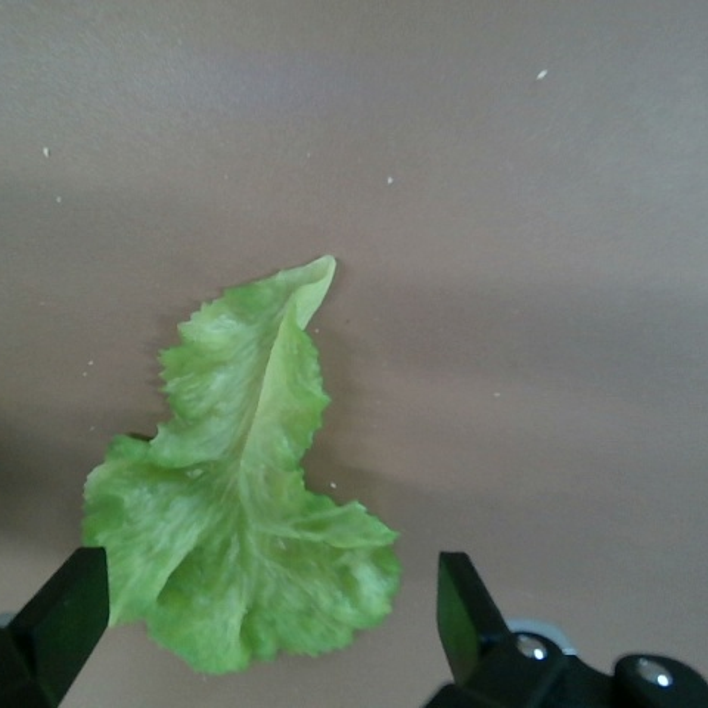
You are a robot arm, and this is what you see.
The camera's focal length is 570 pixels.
[request] The gripper should steer clear of the lettuce. Does that mean moving down or up in the image? Return JSON.
[reply] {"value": "up"}
[request] Seen in this image, does the gripper lie left or right of the lettuce? Return JSON.
[reply] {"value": "right"}
